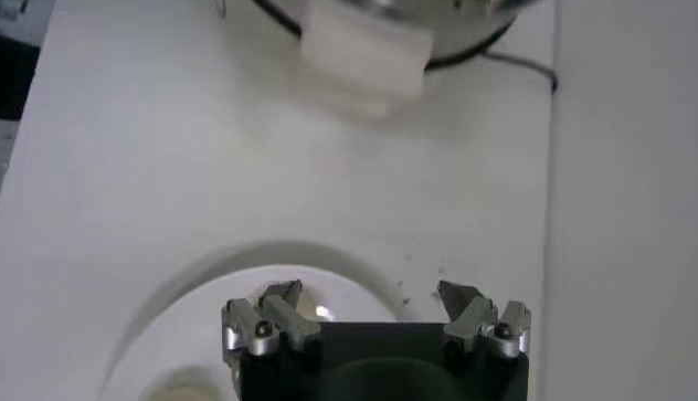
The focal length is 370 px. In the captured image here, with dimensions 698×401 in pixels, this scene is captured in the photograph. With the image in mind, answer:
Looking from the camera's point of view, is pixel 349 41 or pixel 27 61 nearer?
pixel 349 41

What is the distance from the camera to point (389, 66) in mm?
241

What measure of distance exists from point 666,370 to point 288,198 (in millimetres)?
400

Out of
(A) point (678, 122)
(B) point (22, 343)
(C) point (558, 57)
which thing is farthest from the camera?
(C) point (558, 57)

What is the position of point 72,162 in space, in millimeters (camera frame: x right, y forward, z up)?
(-261, 346, 35)

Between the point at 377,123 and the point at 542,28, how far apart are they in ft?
1.01

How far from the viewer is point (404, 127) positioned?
1.475 feet

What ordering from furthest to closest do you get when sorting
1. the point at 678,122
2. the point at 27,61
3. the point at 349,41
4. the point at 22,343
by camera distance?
the point at 27,61
the point at 678,122
the point at 22,343
the point at 349,41

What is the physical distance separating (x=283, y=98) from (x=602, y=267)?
16.15 inches

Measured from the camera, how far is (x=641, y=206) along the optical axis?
0.38m

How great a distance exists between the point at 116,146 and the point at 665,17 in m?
0.59

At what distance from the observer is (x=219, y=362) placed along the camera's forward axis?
0.35 meters

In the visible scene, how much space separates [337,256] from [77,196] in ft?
0.84

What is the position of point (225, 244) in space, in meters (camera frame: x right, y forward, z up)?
(-0.125, 0.371, -0.045)

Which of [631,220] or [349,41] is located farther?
[631,220]

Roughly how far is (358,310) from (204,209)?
18.9 cm

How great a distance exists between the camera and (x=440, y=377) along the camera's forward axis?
130mm

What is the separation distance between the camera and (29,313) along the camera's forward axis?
32.1 centimetres

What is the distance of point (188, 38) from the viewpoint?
0.39 m

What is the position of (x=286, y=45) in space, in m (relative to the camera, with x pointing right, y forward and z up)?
(-0.071, 0.417, 0.175)

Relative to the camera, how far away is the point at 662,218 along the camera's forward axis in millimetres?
359

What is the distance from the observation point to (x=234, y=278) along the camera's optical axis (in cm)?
34.5

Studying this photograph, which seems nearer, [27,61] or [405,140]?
[405,140]
